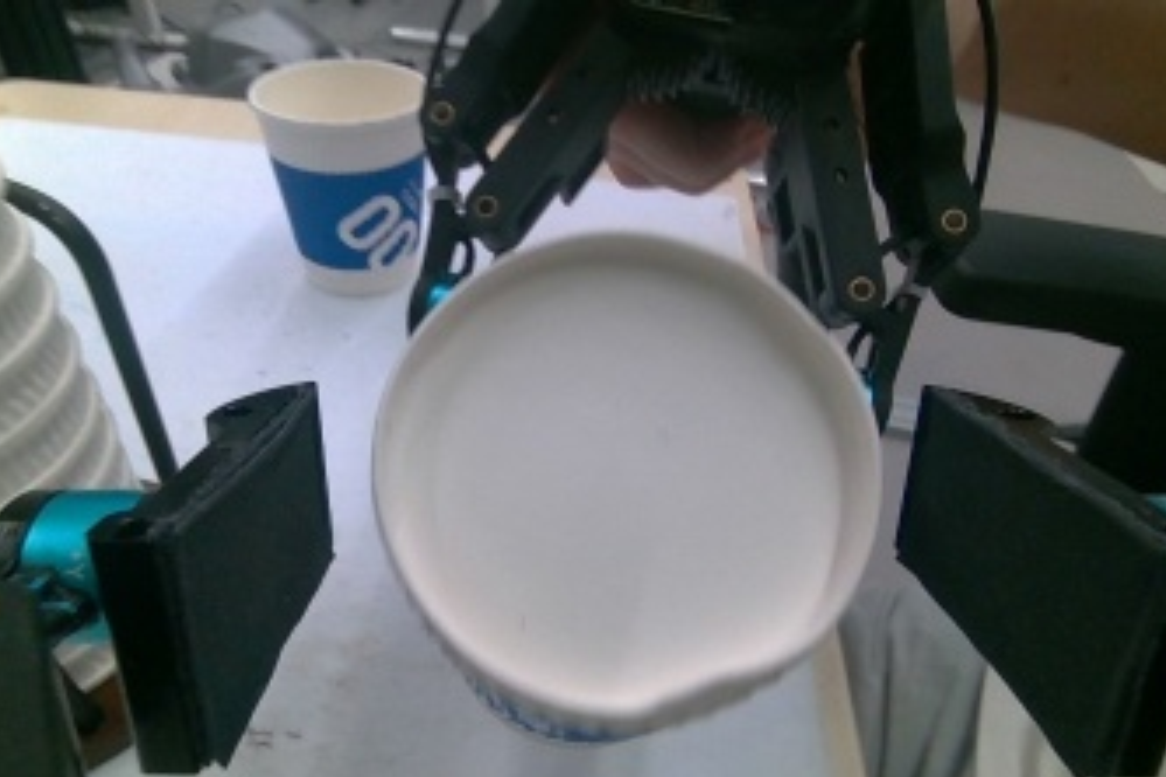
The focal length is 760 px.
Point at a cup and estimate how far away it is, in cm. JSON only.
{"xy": [320, 127], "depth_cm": 30.7}
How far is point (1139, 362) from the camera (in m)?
0.37
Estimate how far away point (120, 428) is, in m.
0.30
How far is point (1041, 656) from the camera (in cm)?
7.9
